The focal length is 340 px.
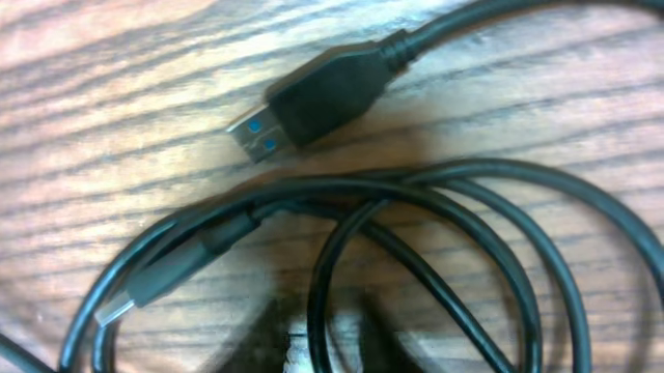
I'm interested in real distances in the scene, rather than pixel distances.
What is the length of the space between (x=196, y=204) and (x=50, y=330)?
0.227 ft

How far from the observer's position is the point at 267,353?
6.2 centimetres

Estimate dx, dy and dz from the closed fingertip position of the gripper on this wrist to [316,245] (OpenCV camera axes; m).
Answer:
(-0.003, -0.018, 0.001)

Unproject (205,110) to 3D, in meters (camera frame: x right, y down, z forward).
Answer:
(-0.034, -0.021, 0.092)

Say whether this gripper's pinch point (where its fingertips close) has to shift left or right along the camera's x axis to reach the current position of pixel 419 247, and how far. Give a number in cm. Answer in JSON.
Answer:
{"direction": "right", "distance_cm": 2.5}

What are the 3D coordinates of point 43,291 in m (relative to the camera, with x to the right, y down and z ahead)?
(-0.092, 0.034, 0.108)

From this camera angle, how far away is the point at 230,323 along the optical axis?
0.103 meters

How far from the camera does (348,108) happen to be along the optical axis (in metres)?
0.080

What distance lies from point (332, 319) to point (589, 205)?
0.076 m

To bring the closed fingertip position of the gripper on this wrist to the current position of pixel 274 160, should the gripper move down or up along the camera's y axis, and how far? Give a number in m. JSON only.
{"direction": "up", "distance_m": 0.042}

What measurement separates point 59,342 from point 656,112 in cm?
18.5

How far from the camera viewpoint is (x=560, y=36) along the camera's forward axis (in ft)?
0.264

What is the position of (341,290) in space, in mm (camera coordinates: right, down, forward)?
(4, 31, 97)

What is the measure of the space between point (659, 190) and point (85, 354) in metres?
0.174

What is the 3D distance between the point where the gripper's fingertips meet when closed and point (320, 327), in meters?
0.007

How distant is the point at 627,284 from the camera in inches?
3.49

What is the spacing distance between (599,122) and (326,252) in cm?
7.7

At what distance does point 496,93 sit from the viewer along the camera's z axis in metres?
0.084

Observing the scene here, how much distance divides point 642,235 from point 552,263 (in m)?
0.022

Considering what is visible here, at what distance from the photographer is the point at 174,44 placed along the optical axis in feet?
0.295

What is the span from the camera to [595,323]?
0.091 m

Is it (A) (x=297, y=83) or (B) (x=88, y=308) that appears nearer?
(A) (x=297, y=83)

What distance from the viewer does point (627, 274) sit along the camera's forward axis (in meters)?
0.088
